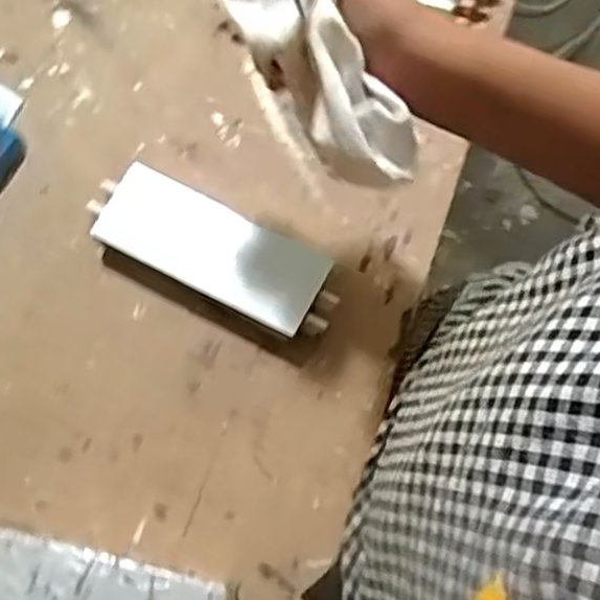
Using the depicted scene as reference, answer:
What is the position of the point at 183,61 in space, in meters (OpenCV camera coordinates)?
(-0.101, -0.204, 0.686)

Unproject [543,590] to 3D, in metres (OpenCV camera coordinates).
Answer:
(0.075, 0.090, 0.245)

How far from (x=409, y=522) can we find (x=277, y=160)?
1.223ft

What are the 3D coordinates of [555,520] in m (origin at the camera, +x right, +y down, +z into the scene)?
(0.080, 0.069, 0.249)

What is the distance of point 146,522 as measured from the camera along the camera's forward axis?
56.4 centimetres

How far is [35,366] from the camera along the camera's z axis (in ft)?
1.979

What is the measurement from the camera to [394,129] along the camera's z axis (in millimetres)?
447

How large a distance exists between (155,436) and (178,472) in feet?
0.108

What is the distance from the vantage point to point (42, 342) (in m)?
0.610

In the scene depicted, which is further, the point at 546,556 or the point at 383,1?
the point at 383,1

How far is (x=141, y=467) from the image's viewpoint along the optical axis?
57.9 centimetres

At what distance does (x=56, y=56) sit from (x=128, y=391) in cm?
30.4

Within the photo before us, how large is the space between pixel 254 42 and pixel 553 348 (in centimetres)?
24.1

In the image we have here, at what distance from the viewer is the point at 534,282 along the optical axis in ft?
1.204

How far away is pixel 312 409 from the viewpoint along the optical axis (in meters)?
0.586

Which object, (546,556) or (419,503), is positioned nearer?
(546,556)

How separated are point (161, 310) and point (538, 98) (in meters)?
0.317

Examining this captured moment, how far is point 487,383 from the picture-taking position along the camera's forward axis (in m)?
0.324

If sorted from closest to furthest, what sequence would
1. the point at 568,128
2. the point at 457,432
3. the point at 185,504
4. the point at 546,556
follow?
the point at 546,556 < the point at 457,432 < the point at 568,128 < the point at 185,504

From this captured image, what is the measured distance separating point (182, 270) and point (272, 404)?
12.2 cm

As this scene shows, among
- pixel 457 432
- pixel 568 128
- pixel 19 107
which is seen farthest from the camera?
pixel 19 107

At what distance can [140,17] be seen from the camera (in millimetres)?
699

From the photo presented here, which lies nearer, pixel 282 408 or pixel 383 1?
pixel 383 1
